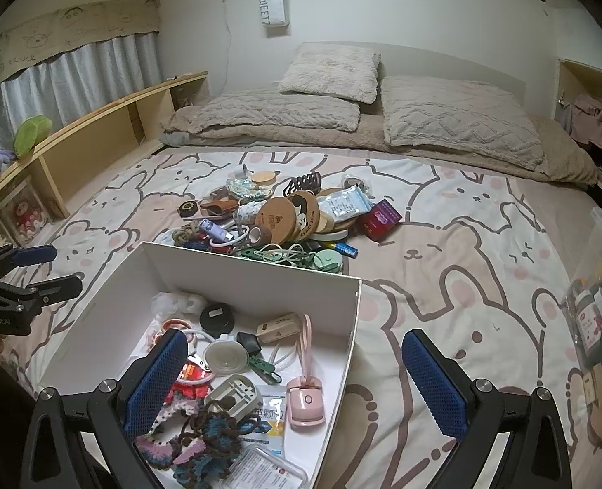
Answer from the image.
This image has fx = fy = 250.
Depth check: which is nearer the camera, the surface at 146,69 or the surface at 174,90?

the surface at 146,69

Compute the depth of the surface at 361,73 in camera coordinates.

about 84.4 cm

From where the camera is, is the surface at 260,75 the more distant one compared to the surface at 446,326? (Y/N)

Y

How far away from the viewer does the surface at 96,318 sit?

about 24.6 cm

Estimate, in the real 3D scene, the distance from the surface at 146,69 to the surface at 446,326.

about 175.6 cm

